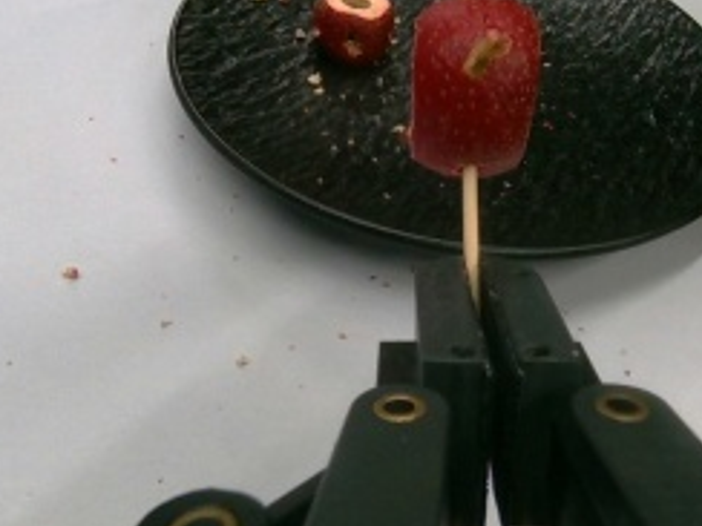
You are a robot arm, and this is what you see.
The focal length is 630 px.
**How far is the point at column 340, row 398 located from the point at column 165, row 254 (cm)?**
6.8 cm

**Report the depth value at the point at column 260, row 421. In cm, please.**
15.3 cm

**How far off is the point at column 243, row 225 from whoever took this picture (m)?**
0.194 m

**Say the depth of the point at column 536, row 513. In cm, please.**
7.6 cm

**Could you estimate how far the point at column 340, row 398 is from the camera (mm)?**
158 mm

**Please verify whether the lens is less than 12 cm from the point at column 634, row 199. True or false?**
False

